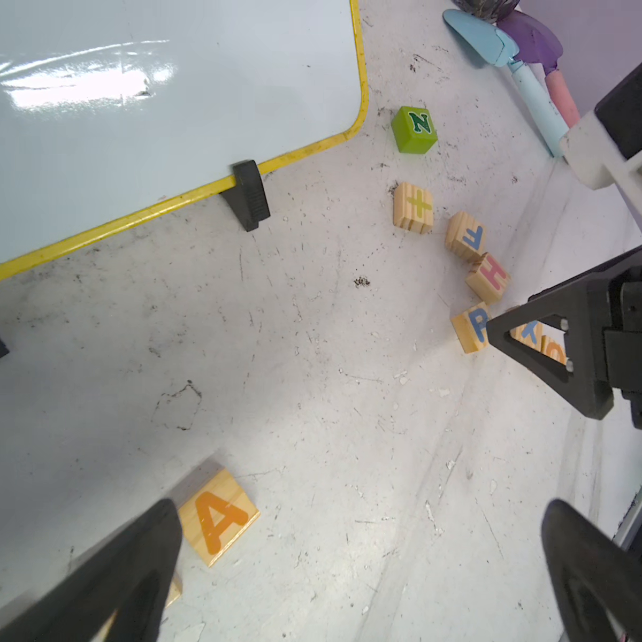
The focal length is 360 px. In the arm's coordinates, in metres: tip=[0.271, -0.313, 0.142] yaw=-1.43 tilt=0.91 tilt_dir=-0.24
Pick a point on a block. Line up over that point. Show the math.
Block: pixel (219, 518)
Going straight down, the gripper lands at: (268, 489)
Error right in the image ≈ -0.026 m
Error up in the image ≈ -0.010 m
Image right, in the arm's axes = (cos(yaw), sin(yaw)) = (cos(-1.43), sin(-1.43)) = (0.140, -0.990)
Image up, in the arm's axes = (-sin(yaw), cos(yaw)) = (0.990, 0.140)
Move = error right * image right + error up * image up = -0.026 * (0.140, -0.990) + (-0.010) * (0.990, 0.140) = (-0.014, 0.024) m
Target = tip + move = (0.271, -0.313) + (-0.014, 0.024) = (0.257, -0.289) m
Distance to move = sqrt((-0.014)^2 + 0.024^2) = 0.028 m
Lined up to begin with (within 0.02 m)? 0.028 >= 0.02, so no
